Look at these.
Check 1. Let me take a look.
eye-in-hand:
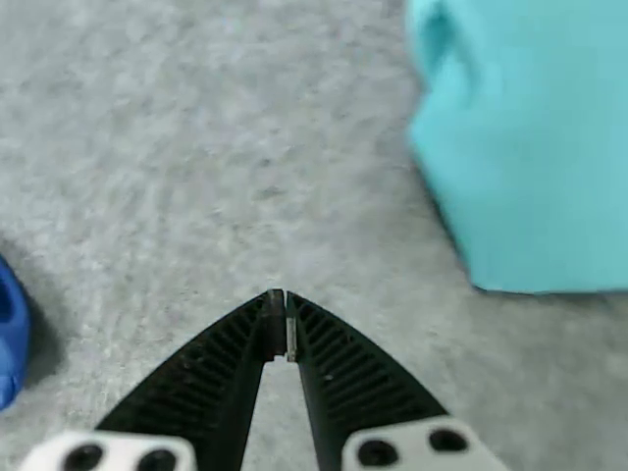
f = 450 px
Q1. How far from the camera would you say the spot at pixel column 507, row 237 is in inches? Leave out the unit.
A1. 7.3

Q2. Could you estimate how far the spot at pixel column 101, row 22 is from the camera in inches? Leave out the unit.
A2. 7.4

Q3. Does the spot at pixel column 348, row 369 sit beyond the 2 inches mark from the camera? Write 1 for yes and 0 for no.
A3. 1

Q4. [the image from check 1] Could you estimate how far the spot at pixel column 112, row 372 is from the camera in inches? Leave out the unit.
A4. 8.0

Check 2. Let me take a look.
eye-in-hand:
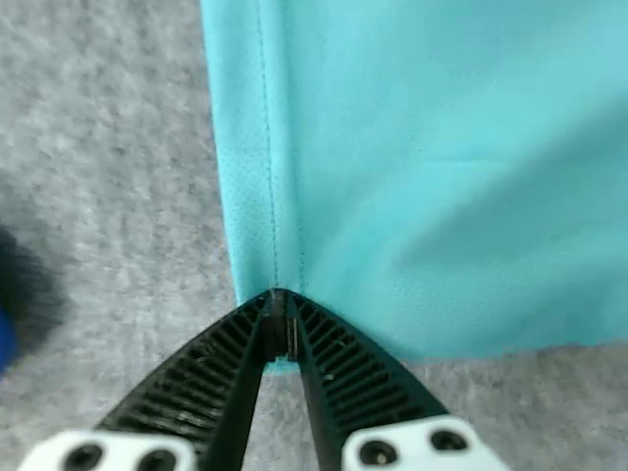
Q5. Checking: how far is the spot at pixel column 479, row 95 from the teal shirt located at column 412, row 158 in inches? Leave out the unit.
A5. 0.8

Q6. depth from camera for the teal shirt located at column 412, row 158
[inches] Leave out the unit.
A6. 4.4

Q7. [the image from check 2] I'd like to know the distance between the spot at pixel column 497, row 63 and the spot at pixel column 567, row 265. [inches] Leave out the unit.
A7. 2.1

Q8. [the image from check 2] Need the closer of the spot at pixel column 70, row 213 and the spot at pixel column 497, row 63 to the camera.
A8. spot at pixel column 497, row 63

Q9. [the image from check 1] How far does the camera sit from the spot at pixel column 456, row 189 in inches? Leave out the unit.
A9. 7.3

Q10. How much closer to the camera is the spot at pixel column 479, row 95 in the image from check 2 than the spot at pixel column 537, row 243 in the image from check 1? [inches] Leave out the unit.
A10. 3.0

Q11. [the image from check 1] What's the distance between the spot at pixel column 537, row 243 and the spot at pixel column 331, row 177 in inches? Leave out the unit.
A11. 3.5

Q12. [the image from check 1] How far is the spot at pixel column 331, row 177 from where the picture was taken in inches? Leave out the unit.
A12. 7.7

